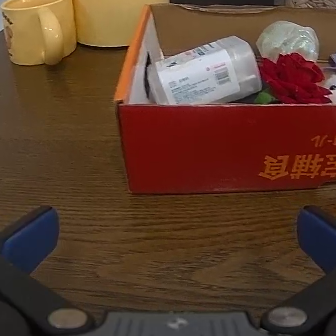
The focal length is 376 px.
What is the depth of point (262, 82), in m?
0.285
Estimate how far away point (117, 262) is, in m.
0.200
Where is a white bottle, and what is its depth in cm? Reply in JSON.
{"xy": [207, 78], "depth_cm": 27.8}
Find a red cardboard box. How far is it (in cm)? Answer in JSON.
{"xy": [307, 143], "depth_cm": 22.0}
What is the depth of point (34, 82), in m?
0.405
